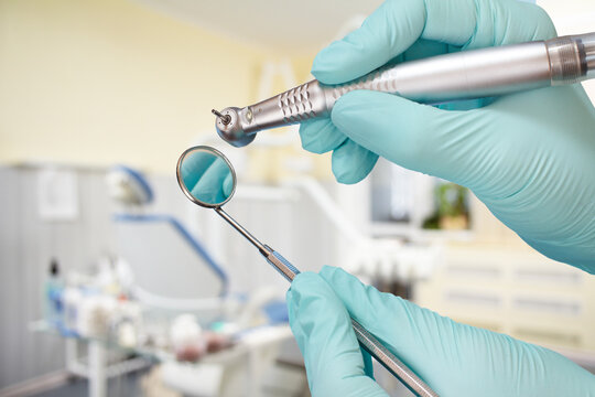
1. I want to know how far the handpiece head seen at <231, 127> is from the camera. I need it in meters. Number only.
0.213
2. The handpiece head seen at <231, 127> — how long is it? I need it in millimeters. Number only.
17
